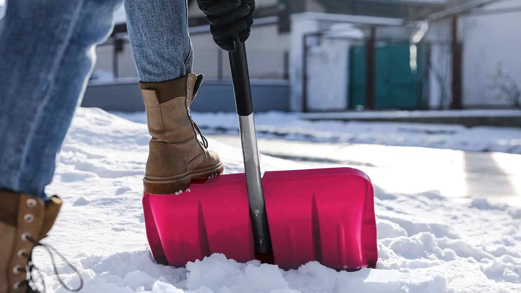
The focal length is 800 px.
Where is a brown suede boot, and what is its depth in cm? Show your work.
Position in the image: (175, 137)
Opposite edges: (170, 80), (180, 191)
Apparent size = sqrt((180 - 170)^2 + (191 - 80)^2) = 111 px
Physical size: about 22.3 cm
Depth = focal length * physical size / apparent size = 800 * 22.3 / 111 = 160.7 cm
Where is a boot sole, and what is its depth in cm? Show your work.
Position in the image: (180, 181)
Opposite edges: (145, 191), (224, 169)
Apparent size = sqrt((224 - 145)^2 + (191 - 169)^2) = 82 px
Physical size: about 16.4 cm
Depth = focal length * physical size / apparent size = 800 * 16.4 / 82 = 160.0 cm
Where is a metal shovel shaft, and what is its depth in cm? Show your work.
Position in the image: (249, 146)
Opposite edges: (235, 38), (263, 252)
Apparent size = sqrt((263 - 235)^2 + (252 - 38)^2) = 216 px
Physical size: about 42.1 cm
Depth = focal length * physical size / apparent size = 800 * 42.1 / 216 = 155.9 cm
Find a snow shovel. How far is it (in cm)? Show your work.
Position in the image: (266, 209)
Opposite edges: (143, 199), (374, 218)
Apparent size = sqrt((374 - 143)^2 + (218 - 199)^2) = 232 px
Physical size: about 46.5 cm
Depth = focal length * physical size / apparent size = 800 * 46.5 / 232 = 160.3 cm
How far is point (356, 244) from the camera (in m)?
1.593
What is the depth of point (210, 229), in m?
1.628
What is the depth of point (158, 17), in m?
1.553
